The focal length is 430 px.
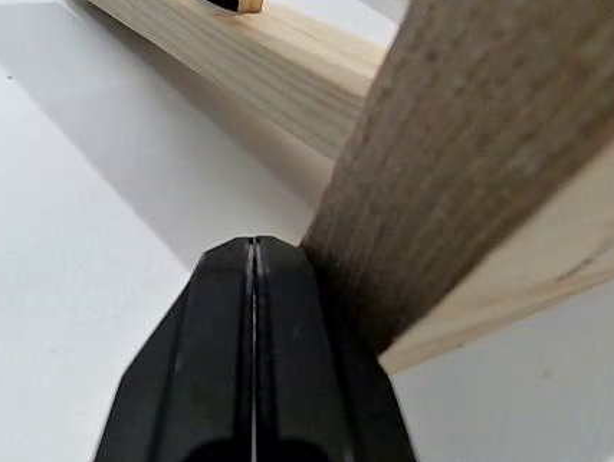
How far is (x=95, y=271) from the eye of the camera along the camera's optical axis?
12.1 centimetres

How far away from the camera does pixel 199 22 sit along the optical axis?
0.153 m

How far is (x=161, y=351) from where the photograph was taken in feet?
0.199

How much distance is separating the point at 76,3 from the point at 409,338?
0.879 feet

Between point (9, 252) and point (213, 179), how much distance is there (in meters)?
0.071

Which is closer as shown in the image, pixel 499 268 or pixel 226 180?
pixel 499 268

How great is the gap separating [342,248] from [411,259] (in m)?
0.013

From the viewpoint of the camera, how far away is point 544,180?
5.8cm

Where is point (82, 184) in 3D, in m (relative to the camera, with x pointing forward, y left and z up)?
(0.143, 0.078, 0.016)

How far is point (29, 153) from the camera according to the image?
14.9cm

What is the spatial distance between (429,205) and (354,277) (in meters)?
0.019

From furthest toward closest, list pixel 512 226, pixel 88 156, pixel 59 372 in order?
pixel 88 156, pixel 59 372, pixel 512 226

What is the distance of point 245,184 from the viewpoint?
16.1cm

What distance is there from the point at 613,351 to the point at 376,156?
0.381 ft

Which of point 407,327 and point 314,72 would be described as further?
point 314,72

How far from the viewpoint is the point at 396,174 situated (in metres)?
0.068

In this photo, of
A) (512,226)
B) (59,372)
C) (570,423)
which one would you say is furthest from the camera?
(570,423)

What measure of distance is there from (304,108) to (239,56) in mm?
33

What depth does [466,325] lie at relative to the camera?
9.5 cm

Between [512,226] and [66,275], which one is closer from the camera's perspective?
[512,226]

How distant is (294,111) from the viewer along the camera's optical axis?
0.440ft

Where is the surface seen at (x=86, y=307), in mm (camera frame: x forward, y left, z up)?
(112, 60, -21)

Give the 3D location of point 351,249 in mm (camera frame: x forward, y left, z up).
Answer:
(77, -8, -3)
